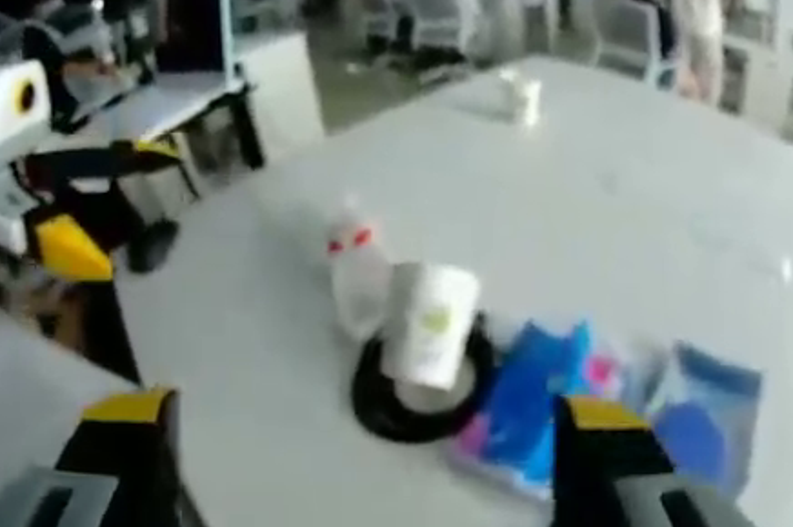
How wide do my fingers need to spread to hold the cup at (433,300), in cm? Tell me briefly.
The physical width of the cup at (433,300) comes out to 6 cm.
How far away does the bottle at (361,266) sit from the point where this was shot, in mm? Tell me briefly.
In this image, the depth of the bottle at (361,266) is roughly 336 mm.
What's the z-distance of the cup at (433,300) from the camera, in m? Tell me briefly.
From where the picture was taken, the cup at (433,300) is about 0.25 m away.
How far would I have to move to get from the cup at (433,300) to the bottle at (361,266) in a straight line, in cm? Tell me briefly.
The real-world distance between the cup at (433,300) and the bottle at (361,266) is approximately 10 cm.
